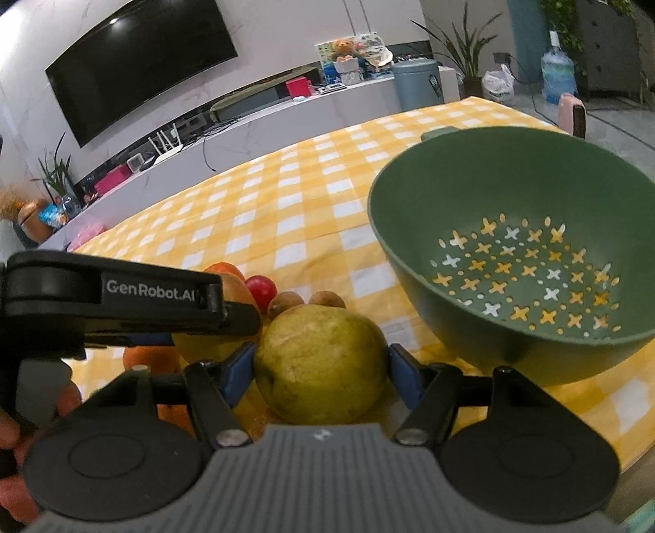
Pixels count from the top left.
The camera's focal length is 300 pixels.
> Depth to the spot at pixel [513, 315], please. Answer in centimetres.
17.1 cm
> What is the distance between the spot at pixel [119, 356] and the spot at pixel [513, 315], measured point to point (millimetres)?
345 mm
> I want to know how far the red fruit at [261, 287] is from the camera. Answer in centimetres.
23.4 cm
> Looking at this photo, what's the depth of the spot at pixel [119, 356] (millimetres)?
254 mm
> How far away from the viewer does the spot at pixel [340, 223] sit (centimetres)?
30.1 cm
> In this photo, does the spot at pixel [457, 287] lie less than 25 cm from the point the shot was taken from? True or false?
true
